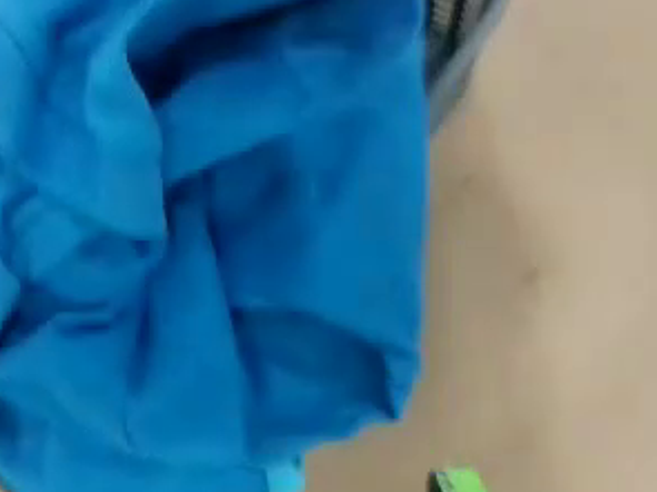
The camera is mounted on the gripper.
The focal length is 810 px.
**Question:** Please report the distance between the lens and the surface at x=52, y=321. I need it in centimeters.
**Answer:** around 24.4 centimeters

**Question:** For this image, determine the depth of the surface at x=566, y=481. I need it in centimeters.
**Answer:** around 39.2 centimeters

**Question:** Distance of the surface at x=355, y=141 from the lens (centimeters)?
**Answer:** around 26.6 centimeters

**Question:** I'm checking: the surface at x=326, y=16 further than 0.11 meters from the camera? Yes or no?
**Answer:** yes

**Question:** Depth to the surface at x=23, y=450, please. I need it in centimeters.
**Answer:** around 30.3 centimeters

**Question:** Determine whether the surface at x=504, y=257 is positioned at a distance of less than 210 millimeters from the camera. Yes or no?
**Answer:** no

